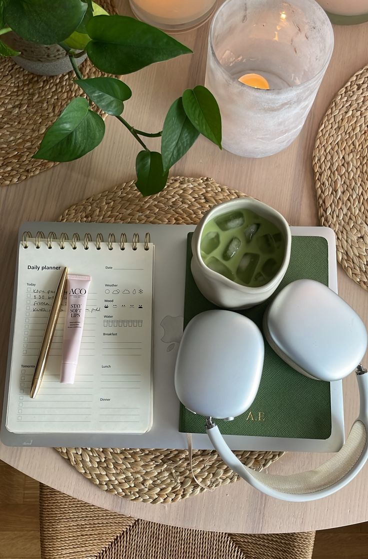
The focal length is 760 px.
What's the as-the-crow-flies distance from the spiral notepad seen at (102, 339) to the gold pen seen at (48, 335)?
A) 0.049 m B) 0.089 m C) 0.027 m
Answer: A
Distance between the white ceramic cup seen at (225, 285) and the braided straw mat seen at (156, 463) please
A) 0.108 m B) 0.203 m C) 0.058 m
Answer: B
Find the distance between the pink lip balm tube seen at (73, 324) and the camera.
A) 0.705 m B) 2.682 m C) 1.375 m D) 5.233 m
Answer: A
